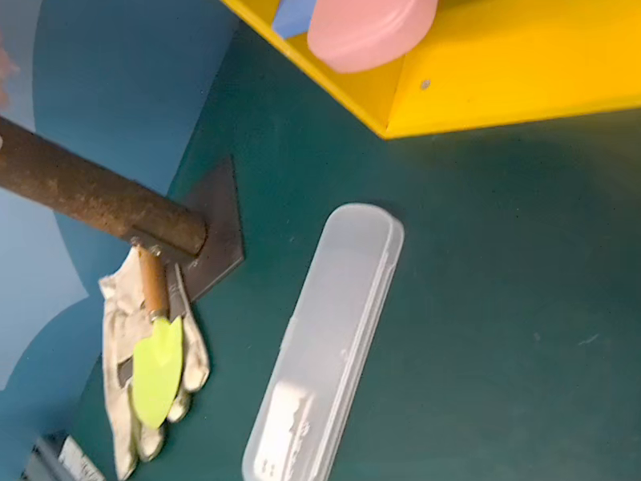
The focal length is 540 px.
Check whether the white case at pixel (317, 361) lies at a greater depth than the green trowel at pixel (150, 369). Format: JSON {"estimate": false}
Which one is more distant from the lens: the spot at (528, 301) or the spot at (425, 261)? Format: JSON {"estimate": "spot at (425, 261)"}
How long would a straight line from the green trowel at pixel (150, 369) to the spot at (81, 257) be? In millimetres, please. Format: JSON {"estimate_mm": 208}
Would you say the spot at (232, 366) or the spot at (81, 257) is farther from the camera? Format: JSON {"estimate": "spot at (81, 257)"}
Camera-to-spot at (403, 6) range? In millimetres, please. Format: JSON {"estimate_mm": 256}
